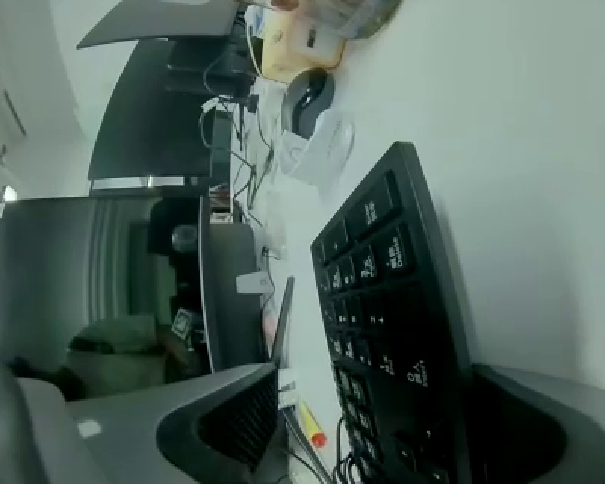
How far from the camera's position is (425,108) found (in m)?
0.10

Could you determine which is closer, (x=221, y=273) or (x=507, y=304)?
(x=507, y=304)

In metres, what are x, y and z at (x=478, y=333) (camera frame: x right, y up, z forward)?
(0.077, -0.043, 0.078)

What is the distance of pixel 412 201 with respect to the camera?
0.07 m

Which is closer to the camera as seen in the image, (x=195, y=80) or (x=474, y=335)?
(x=474, y=335)

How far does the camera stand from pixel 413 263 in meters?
0.07

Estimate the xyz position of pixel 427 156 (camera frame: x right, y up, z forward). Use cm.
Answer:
(6.4, 4.7, 10.5)

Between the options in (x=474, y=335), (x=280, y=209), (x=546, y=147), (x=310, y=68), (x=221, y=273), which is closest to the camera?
(x=546, y=147)

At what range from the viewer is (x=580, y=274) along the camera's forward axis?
0.04m

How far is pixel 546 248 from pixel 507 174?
35 millimetres

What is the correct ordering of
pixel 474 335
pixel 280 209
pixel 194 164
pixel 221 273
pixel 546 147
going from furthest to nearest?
1. pixel 194 164
2. pixel 221 273
3. pixel 280 209
4. pixel 474 335
5. pixel 546 147

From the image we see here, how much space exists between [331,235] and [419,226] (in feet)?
0.18

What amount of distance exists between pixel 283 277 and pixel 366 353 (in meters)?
0.25

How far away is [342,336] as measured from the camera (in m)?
0.12

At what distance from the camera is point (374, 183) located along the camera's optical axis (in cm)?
8.7

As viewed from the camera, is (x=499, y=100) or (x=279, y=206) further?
(x=279, y=206)

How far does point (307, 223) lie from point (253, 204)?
1.069 feet

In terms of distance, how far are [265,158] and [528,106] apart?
0.44 metres

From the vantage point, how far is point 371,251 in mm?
92

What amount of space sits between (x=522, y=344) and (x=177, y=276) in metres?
0.37

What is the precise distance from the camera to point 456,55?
0.08m

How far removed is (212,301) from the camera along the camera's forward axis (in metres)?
0.33

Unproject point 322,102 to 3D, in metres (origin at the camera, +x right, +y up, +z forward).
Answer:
(0.013, 0.129, 0.194)
